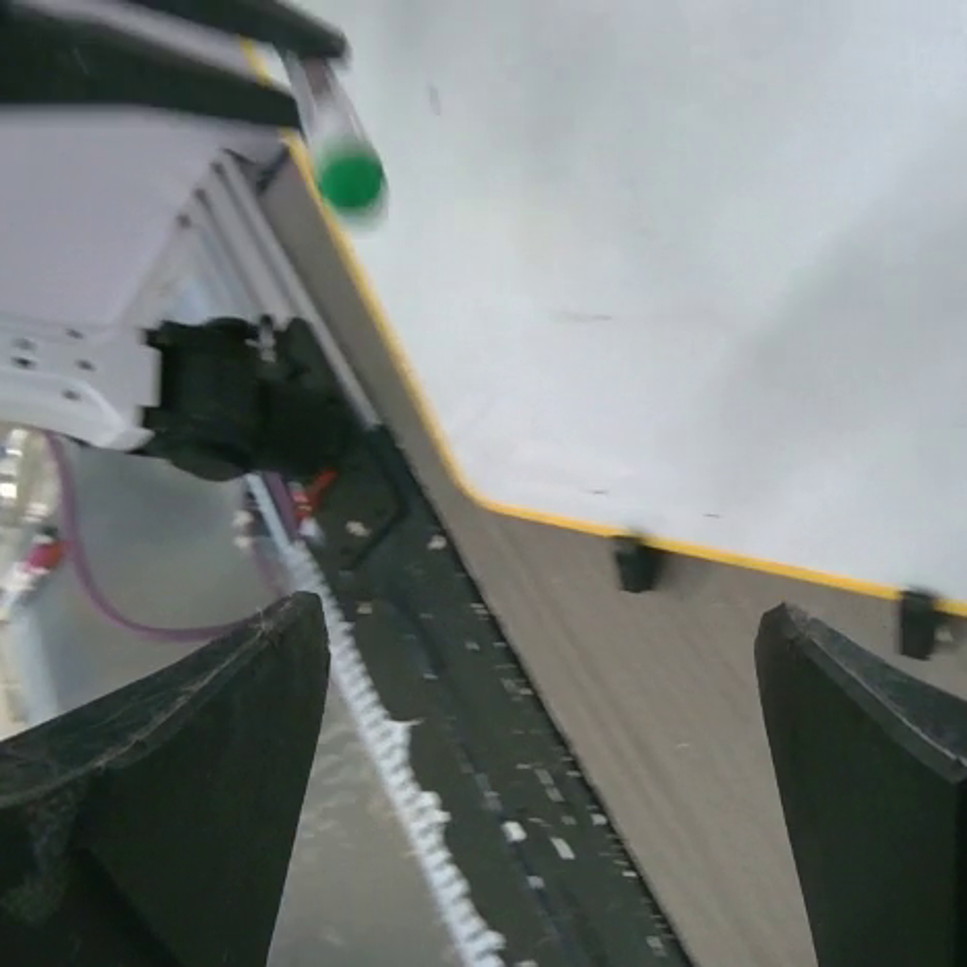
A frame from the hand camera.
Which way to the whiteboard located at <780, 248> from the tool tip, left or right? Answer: Right
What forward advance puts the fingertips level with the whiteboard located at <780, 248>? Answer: 171 mm
